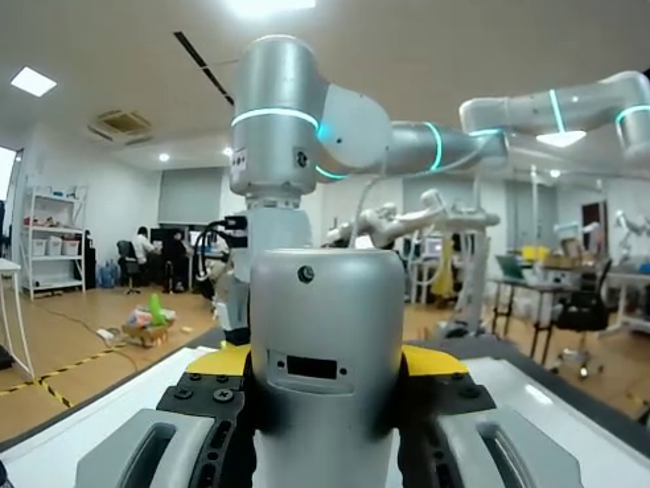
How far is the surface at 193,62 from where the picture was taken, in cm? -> 204.7
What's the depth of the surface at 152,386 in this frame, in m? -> 0.294
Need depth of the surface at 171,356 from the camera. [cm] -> 40.5
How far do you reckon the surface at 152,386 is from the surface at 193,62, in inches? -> 109.8
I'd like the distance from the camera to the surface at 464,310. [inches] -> 77.1
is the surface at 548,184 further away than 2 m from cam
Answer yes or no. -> yes
